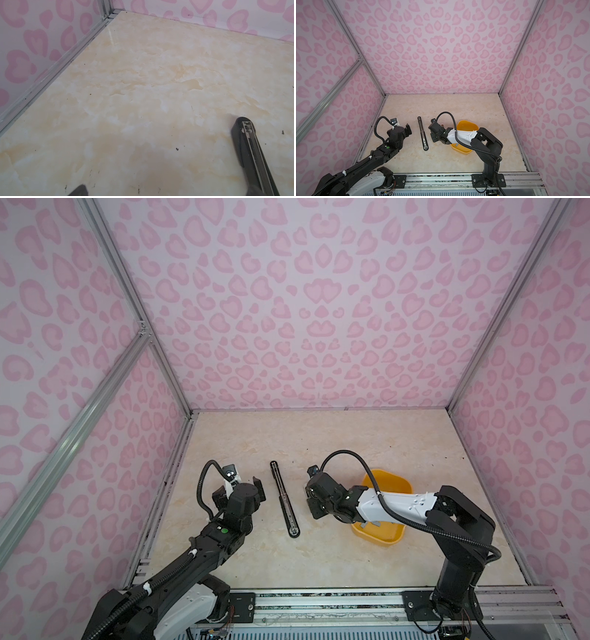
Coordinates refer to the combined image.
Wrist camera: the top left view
[request] Tell me how much farther the gripper must advance to line up with the long black stapler at 249,138. Reply in plain English.
[reply] 0.122 m forward.
[request] The gripper must shift which way to line up with the long black stapler at 249,138, left or right? Reply in plain English.
[reply] The answer is right.
